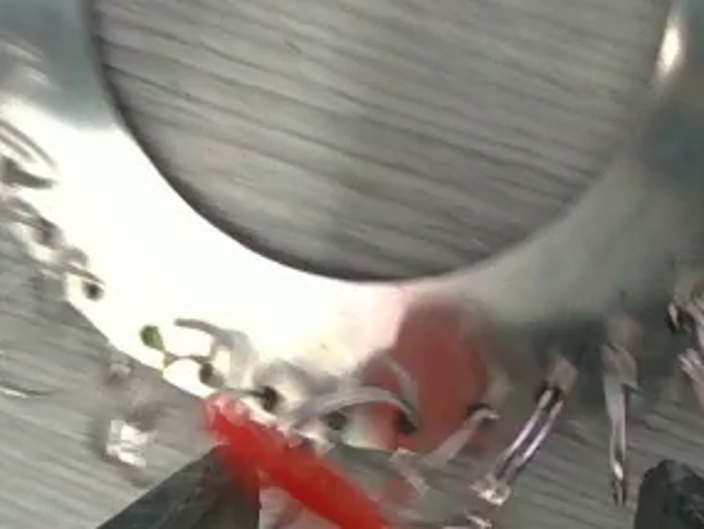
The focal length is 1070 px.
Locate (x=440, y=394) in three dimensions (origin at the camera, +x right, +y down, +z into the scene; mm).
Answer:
(14, 20, 165)

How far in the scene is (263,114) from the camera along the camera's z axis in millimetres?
164

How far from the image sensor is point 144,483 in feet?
0.613

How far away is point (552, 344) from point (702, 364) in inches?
0.88

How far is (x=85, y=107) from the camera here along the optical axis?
0.173m

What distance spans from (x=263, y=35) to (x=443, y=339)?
52mm

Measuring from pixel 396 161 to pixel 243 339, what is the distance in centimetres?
3.9

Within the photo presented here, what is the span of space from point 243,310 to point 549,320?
4.9cm

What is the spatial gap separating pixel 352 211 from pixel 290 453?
0.133 feet

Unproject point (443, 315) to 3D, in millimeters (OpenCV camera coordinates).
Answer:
(14, 8, 162)

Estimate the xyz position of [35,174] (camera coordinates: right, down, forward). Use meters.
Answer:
(-0.050, -0.014, 0.179)

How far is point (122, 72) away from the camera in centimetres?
17.0

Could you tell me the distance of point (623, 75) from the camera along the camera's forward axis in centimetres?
14.6

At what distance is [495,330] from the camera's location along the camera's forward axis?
0.160 meters

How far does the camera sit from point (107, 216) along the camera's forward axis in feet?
0.577

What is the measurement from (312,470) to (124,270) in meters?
0.044

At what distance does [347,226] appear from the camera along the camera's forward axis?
164 millimetres

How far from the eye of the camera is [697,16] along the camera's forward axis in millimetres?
141
